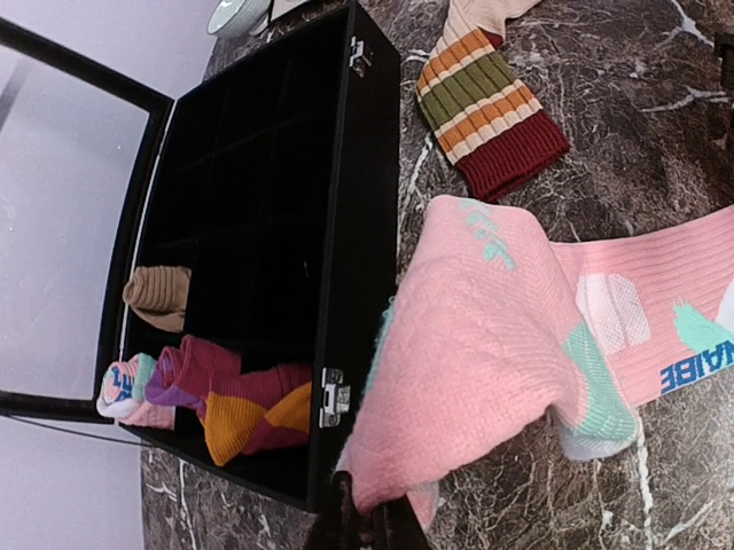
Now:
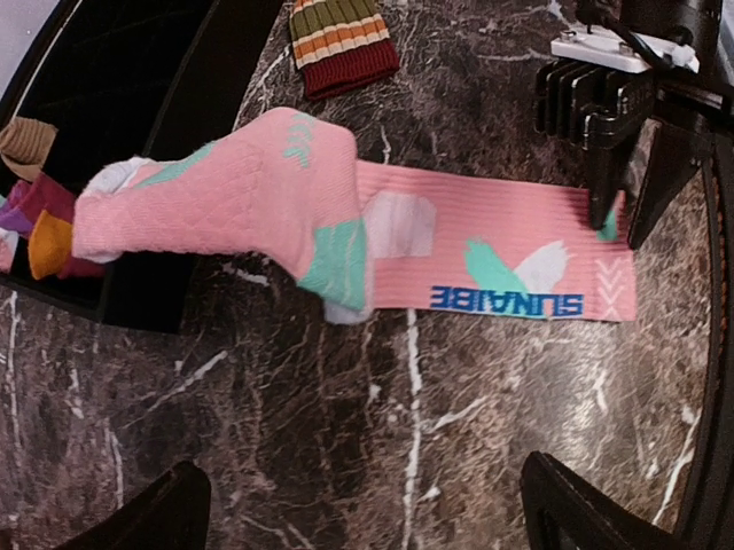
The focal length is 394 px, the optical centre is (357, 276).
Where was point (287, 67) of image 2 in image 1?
[436, 163]
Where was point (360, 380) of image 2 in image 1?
[593, 509]
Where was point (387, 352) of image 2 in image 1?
[618, 477]
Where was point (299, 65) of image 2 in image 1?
[453, 160]
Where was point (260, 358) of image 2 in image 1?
[484, 501]
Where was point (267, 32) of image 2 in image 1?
[397, 122]
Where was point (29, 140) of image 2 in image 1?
[160, 288]
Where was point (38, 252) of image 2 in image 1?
[217, 441]
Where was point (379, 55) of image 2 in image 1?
[542, 135]
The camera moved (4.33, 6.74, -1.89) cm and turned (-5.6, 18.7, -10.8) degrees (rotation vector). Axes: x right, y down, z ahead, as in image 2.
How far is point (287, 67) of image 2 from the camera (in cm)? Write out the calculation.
Same point in image 1: (436, 163)
Lens distortion: too large to triangulate
Depth by eye: about 28.9 cm
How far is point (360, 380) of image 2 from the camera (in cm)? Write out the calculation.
Same point in image 1: (593, 509)
Lens distortion: too large to triangulate
Depth by eye: about 22.8 cm
